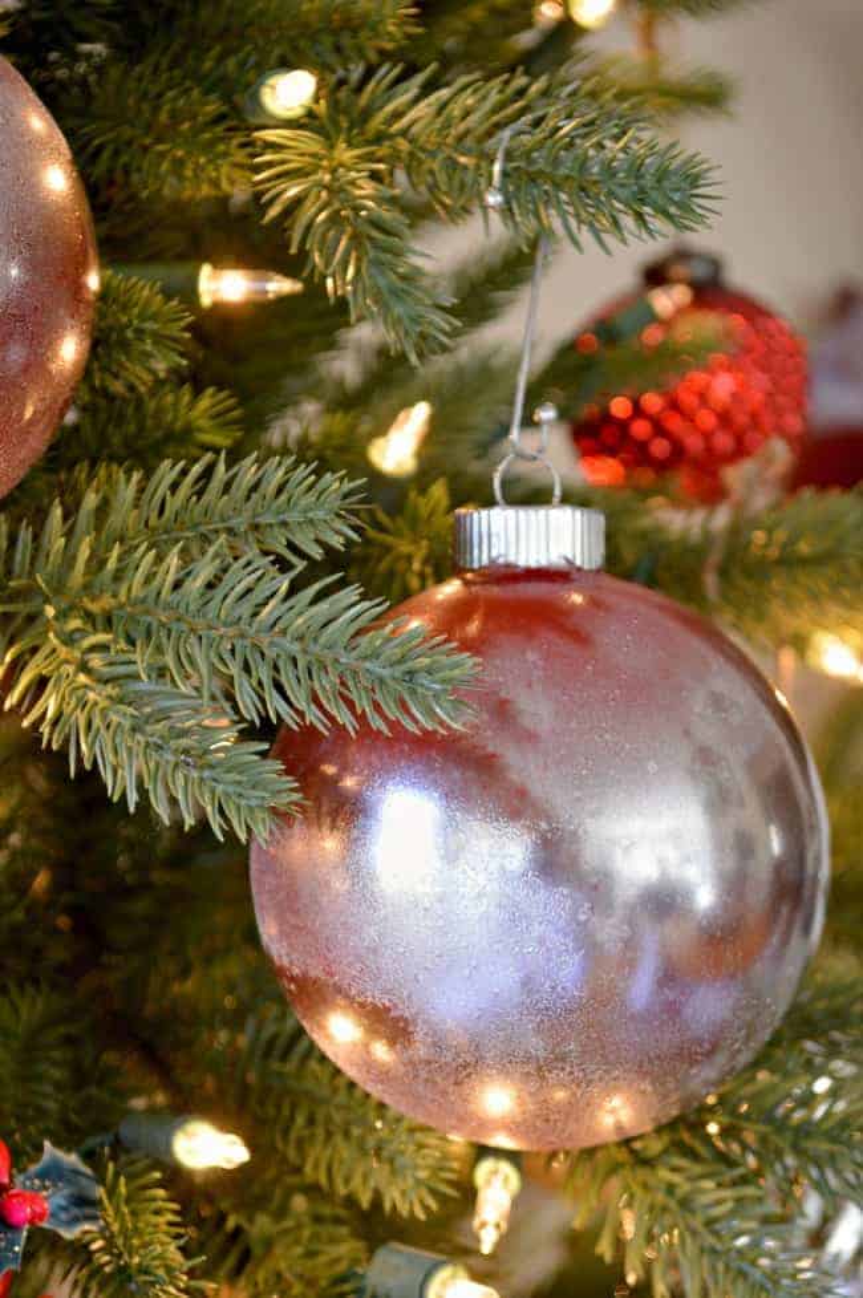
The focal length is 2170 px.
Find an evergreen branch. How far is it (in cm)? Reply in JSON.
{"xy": [456, 178], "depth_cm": 31.8}
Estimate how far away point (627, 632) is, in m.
0.304
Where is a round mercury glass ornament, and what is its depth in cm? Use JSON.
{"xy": [554, 856], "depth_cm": 28.8}
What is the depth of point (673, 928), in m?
0.294
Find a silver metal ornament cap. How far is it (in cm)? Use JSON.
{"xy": [530, 536], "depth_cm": 32.2}
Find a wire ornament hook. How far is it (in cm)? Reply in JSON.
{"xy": [523, 368], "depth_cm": 32.8}
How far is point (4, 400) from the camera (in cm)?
28.0
